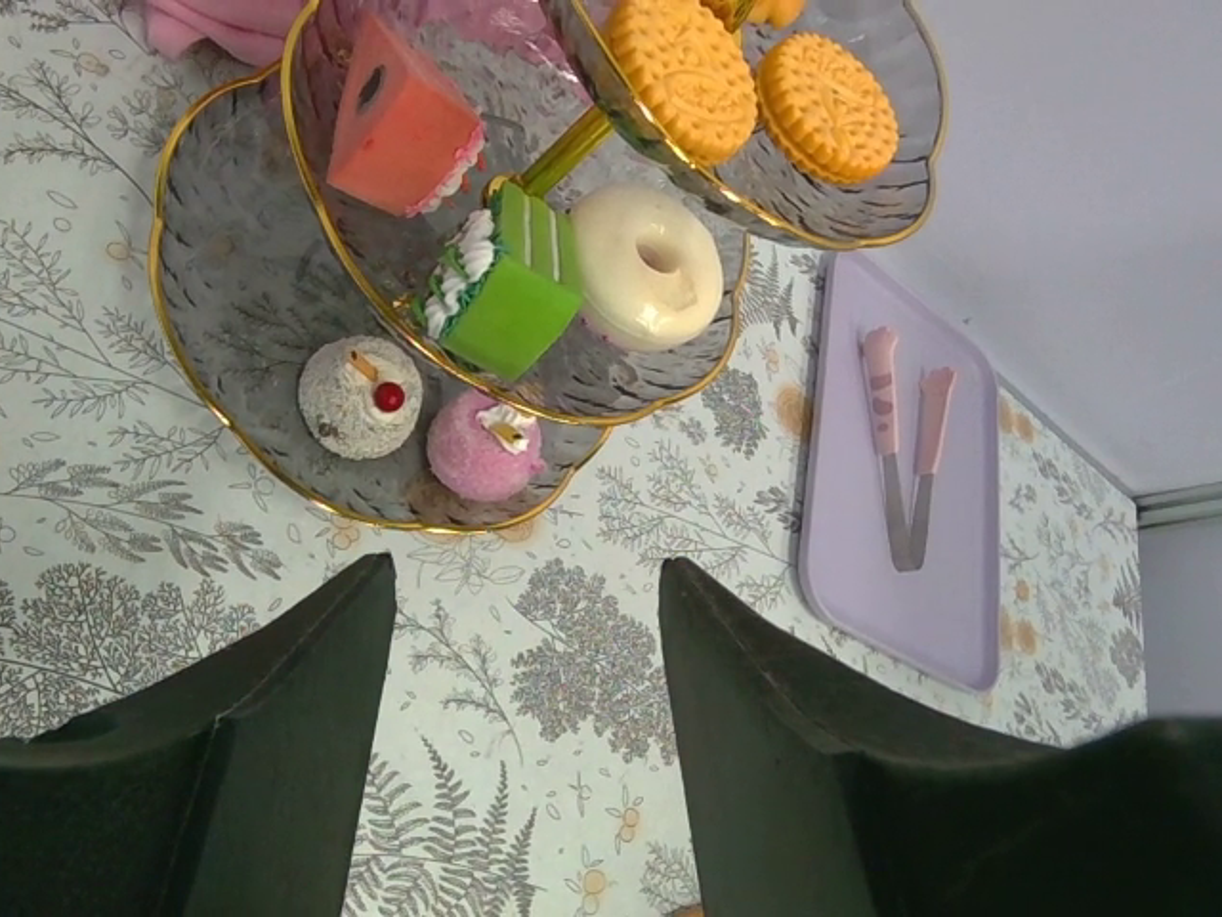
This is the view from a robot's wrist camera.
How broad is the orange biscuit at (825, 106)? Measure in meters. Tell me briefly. Edge to edge, the orange biscuit at (825, 106) spans 0.047 meters.
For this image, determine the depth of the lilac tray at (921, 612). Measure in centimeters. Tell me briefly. The lilac tray at (921, 612) is at a depth of 59.6 centimeters.
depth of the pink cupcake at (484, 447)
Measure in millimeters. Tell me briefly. The camera is separated from the pink cupcake at (484, 447) by 375 millimeters.
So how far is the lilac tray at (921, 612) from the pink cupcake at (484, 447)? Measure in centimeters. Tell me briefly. The lilac tray at (921, 612) and the pink cupcake at (484, 447) are 39.3 centimeters apart.
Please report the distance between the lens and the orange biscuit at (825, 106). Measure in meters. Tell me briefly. Looking through the camera, the orange biscuit at (825, 106) is about 0.232 meters away.
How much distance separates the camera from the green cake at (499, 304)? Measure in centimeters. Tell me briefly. In this image, the depth of the green cake at (499, 304) is roughly 26.0 centimeters.
